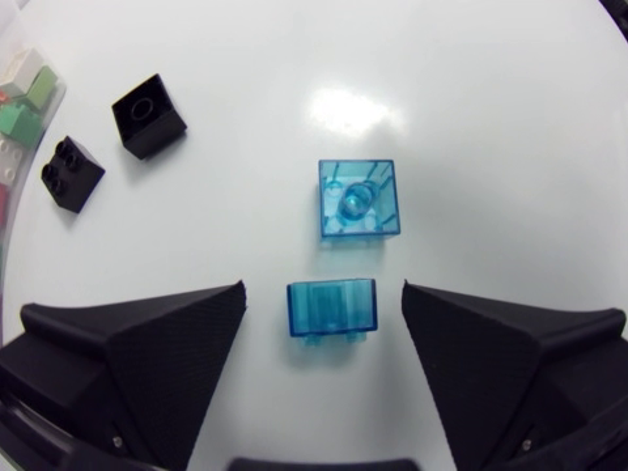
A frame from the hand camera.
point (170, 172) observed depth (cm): 14
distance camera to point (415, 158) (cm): 14
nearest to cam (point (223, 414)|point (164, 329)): point (164, 329)
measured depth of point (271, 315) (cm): 13
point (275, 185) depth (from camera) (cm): 14
